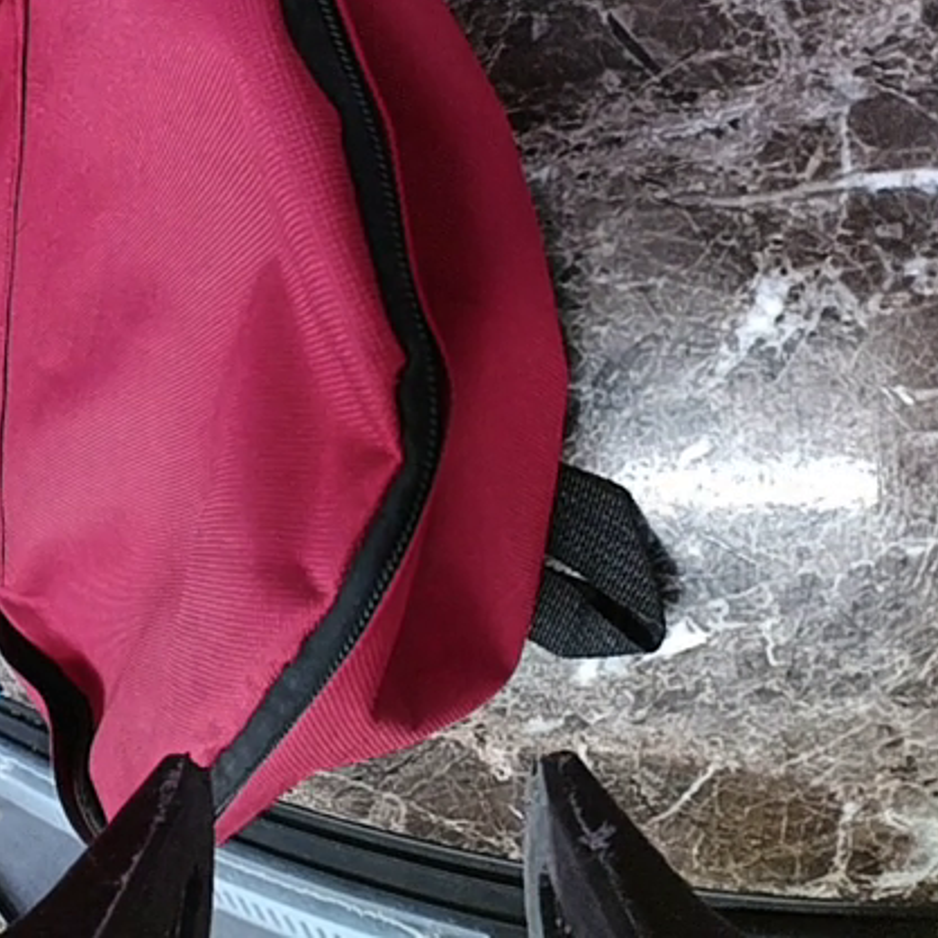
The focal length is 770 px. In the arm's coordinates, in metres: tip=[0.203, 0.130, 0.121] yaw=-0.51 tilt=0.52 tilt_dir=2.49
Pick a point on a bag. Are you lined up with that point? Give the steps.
Bag: at (165, 309)
Where the gripper would land: (592, 461)
Gap right in the image ≈ -0.090 m
Gap up in the image ≈ 0.039 m
Image right, in the arm's axes = (cos(yaw), sin(yaw)) = (cos(-0.51), sin(-0.51)) = (0.873, -0.488)
Image up, in the arm's axes = (-sin(yaw), cos(yaw)) = (0.488, 0.873)
Move = gap right × image right + gap up × image up = -0.090 × (0.873, -0.488) + 0.039 × (0.488, 0.873) = (-0.060, 0.078) m
Goal = tip + move = (0.203, 0.130) + (-0.060, 0.078) = (0.143, 0.208) m
Distance to move = √((-0.060)² + 0.078²) = 0.098 m
Lined up (within 0.02 m)? 0.098 ≥ 0.02, so no
